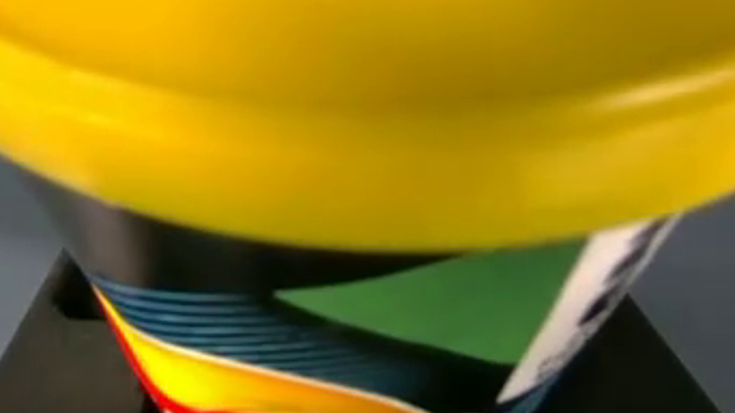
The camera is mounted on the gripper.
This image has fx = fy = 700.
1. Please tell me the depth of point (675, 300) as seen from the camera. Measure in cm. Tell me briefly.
30.0 cm, roughly.
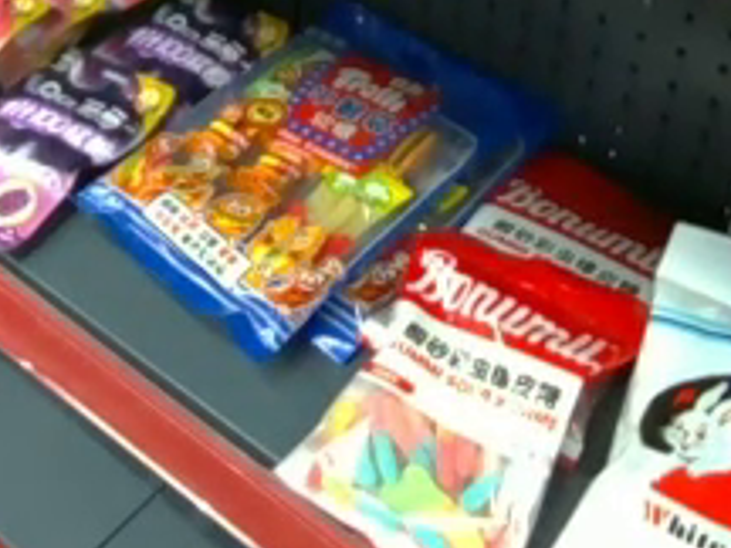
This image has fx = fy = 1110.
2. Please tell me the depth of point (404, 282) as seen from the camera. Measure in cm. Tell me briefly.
58.7 cm, roughly.
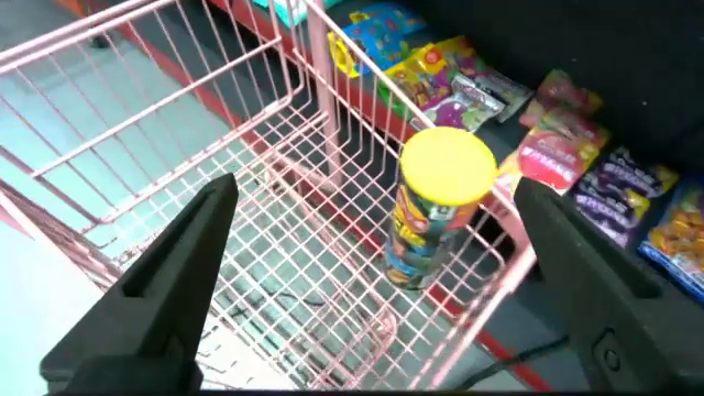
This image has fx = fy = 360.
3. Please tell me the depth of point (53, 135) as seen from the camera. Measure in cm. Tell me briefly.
116.8 cm, roughly.
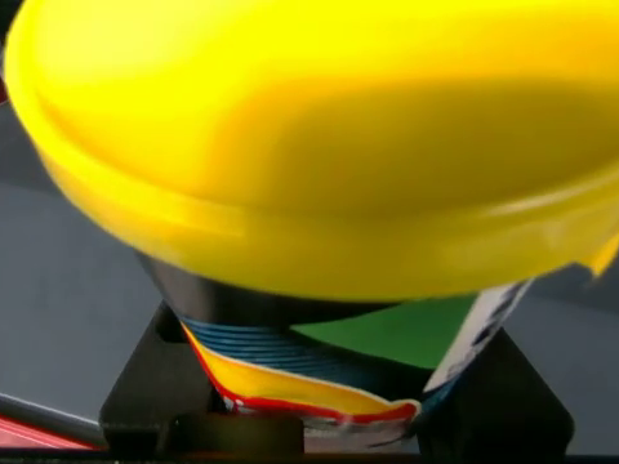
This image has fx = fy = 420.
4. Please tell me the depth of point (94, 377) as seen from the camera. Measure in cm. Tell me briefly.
22.1 cm, roughly.
